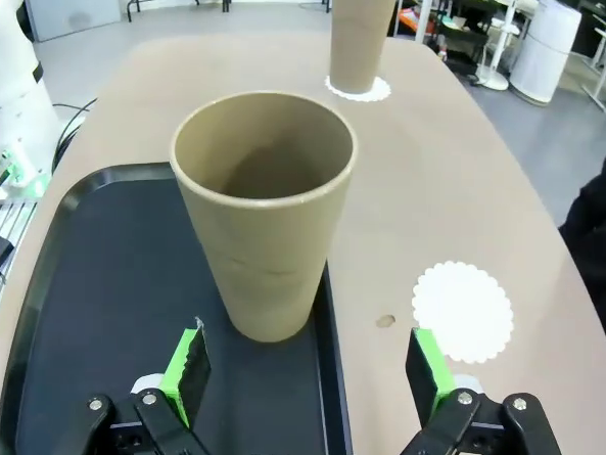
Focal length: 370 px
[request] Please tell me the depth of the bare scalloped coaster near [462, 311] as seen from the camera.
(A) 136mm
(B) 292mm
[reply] (B) 292mm
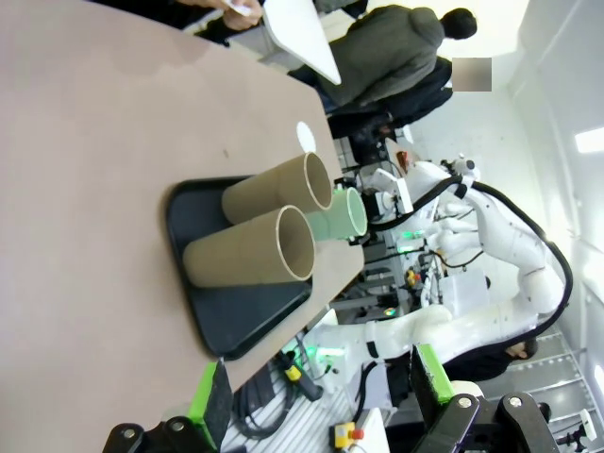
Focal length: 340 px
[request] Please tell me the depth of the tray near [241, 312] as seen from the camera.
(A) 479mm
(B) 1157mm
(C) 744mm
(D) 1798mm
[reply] (A) 479mm
